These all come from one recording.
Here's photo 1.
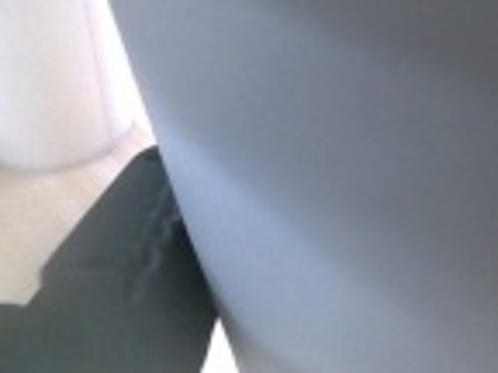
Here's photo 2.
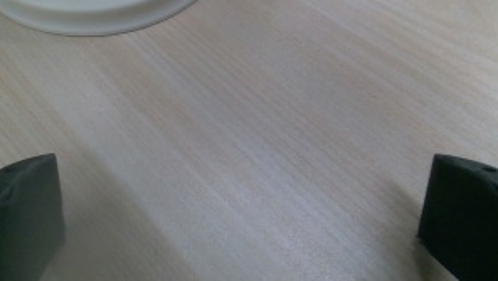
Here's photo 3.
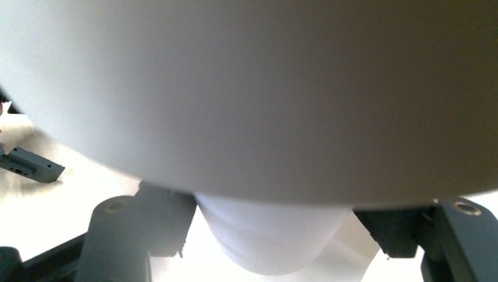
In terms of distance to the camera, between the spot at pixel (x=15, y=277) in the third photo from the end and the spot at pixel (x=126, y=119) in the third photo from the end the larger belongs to the spot at pixel (x=126, y=119) in the third photo from the end.
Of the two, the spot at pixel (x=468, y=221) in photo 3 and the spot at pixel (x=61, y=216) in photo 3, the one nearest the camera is the spot at pixel (x=468, y=221) in photo 3.
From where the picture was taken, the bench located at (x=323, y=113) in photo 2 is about 5 in away.
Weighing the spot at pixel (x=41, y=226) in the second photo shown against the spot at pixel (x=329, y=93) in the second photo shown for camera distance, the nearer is the spot at pixel (x=41, y=226) in the second photo shown.
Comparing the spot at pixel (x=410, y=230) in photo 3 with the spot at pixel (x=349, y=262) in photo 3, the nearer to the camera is the spot at pixel (x=410, y=230) in photo 3.
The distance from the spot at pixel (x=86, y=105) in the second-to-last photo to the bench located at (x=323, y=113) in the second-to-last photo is 3 in.
